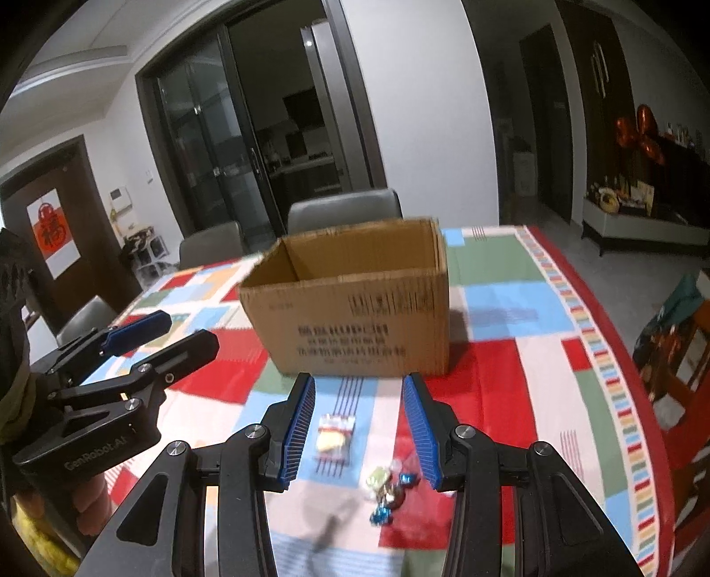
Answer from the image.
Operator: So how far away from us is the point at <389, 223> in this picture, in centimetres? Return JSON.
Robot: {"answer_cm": 36.1}
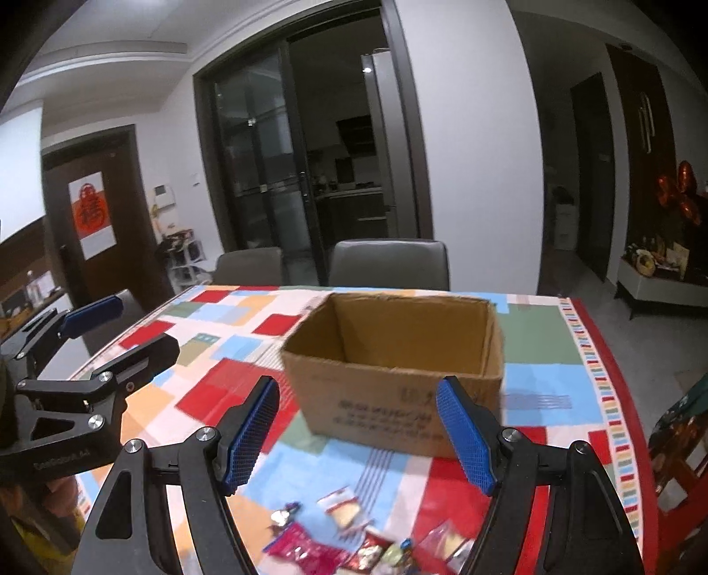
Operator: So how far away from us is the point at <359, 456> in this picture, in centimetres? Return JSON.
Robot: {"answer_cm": 31.7}
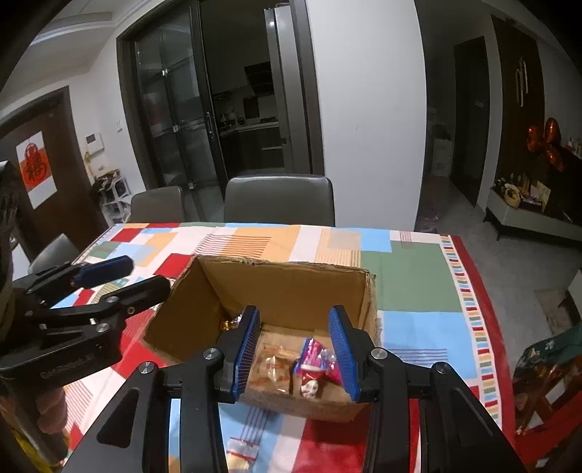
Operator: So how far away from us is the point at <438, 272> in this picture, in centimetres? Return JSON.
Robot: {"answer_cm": 41.5}
